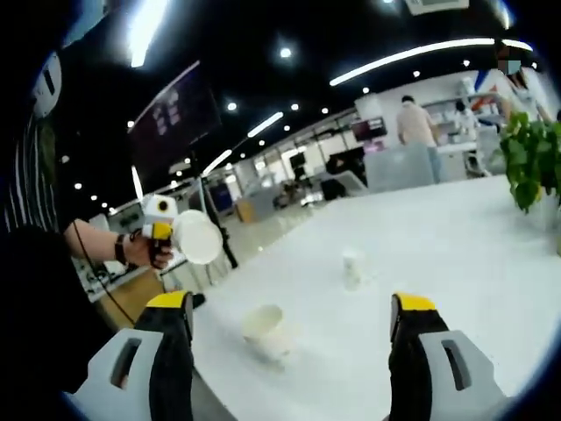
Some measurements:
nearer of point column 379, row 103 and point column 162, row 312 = point column 162, row 312
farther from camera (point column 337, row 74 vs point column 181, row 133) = point column 337, row 74
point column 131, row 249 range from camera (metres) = 0.290
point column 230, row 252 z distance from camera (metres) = 0.854
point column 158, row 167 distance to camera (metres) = 0.664
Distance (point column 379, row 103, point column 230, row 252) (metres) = 5.190
